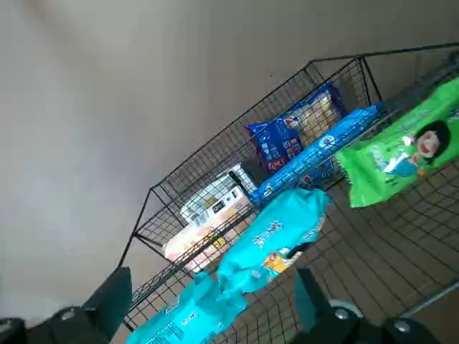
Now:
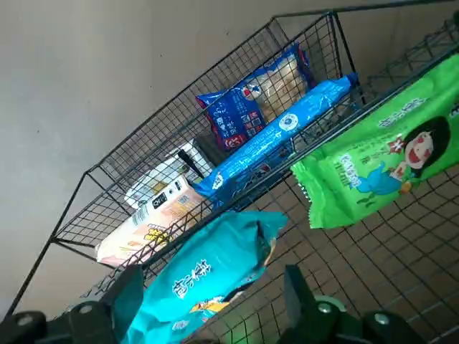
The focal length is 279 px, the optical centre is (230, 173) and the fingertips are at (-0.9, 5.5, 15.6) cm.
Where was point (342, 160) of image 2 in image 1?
[372, 150]
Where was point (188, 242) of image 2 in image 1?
[264, 209]
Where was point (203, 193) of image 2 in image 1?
[254, 201]
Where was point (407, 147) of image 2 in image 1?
[418, 141]
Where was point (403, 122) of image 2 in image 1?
[414, 125]
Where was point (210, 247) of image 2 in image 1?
[281, 211]
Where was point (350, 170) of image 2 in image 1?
[378, 157]
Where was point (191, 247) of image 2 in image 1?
[267, 212]
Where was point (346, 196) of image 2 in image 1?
[376, 177]
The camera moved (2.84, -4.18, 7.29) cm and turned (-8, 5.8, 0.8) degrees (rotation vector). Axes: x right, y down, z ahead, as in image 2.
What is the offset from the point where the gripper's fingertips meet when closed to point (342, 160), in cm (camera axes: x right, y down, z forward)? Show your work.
In image 1: (372, 150)
Lens distortion: small
With the camera's turn undone = (372, 150) rotated by (8, -5.8, -0.8) degrees = (340, 110)
Disparity in y = 110 - 160 = -50 px
Pixels from centre = 110 - 173 = -63 px
Depth = (focal length · move down - pixels from centre · move ahead) / disparity = (279 · (-4.18) - (-63) · 7.29) / (-50) = (-1166.22 - (-459.27)) / (-50) = -706.95 / (-50) = 14.1 cm
Right of the camera = (x - centre x) · depth / focal length = (342 - 230) · 14.1 / 279 = 5.7 cm
Down from the camera = (y - centre y) · depth / focal length = (160 - 173) · 14.1 / 279 = -0.7 cm
Offset = (right, down, depth) - fingertips = (5.7, -0.7, 14.1) - (-0.9, 5.5, 15.6) = (6.6, -6.2, -1.5) cm
Would the fingertips close on that exact spot? no
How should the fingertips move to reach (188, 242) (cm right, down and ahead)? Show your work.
In image 1: (264, 209)
Lens distortion: small
With the camera's turn undone = (264, 209) rotated by (8, -5.8, -0.8) degrees = (236, 169)
Disparity in y = 169 - 242 = -73 px
Pixels from centre = 169 - 173 = -4 px
Depth = (focal length · move down - pixels from centre · move ahead) / disparity = (279 · (-4.18) - (-4) · 7.29) / (-73) = (-1166.22 - (-29.16)) / (-73) = -1137.06 / (-73) = 15.6 cm
Right of the camera = (x - centre x) · depth / focal length = (188 - 230) · 15.6 / 279 = -2.3 cm
Down from the camera = (y - centre y) · depth / focal length = (242 - 173) · 15.6 / 279 = 3.9 cm
Offset = (right, down, depth) - fingertips = (-2.3, 3.9, 15.6) - (-0.9, 5.5, 15.6) = (-1.4, -1.6, 0.0) cm
Would the fingertips close on that exact spot? maybe
